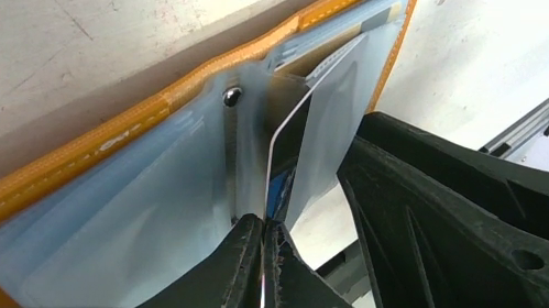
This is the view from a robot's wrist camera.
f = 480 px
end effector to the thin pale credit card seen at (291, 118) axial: 1.4cm
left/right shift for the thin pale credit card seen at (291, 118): 0.8cm right
